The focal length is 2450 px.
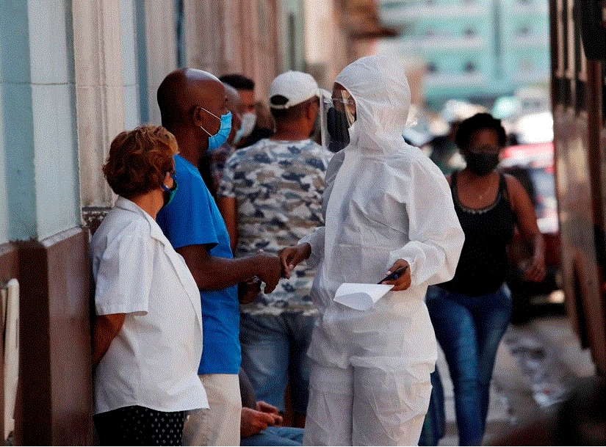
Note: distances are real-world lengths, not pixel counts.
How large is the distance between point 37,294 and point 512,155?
2760 cm

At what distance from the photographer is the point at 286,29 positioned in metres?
41.9

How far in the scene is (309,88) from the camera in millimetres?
11648

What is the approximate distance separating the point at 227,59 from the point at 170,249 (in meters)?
15.0

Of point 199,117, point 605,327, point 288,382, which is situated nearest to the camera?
point 199,117

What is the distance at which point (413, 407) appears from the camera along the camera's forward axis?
826cm

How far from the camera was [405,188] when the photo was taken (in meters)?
8.24

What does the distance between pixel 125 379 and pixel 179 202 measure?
2.76 ft

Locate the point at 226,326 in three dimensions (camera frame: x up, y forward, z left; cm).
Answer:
(-35, 837, 26)

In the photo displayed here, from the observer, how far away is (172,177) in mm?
7652

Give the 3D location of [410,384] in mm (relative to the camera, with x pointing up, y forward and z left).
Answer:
(-538, 8195, -358)

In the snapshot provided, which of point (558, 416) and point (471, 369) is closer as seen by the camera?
point (558, 416)

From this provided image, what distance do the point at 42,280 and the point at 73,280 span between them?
0.37 meters

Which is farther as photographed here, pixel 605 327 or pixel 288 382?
pixel 605 327

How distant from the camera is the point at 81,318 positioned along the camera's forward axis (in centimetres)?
753

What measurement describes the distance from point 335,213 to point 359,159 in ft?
0.71

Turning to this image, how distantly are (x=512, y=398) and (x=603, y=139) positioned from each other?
3.26m

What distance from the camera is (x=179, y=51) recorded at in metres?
18.0

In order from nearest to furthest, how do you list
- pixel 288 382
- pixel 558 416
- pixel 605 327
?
pixel 558 416
pixel 288 382
pixel 605 327

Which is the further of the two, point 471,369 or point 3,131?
point 471,369

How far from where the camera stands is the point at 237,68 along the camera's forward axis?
24.8 m

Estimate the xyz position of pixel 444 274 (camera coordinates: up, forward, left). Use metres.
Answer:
(-0.17, 8.28, -0.48)

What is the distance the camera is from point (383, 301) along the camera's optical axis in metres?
8.25
